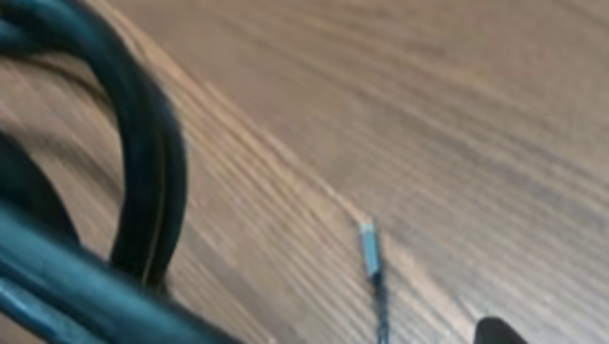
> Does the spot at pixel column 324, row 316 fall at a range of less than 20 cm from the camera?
Nope
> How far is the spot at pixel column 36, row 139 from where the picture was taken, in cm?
Approximately 46.1 cm
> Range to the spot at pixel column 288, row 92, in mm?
Approximately 458 mm
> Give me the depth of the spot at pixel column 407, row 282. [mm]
Approximately 395 mm
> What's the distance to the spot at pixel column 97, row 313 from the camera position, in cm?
Approximately 8.1 cm
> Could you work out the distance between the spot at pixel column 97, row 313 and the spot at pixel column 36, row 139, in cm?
Approximately 40.7 cm
